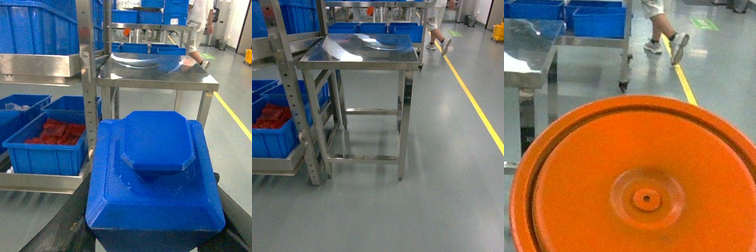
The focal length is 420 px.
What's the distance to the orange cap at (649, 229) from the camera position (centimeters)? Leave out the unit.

6.4

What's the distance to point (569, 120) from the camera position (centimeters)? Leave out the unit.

7.3

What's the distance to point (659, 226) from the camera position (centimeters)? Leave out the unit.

6.4

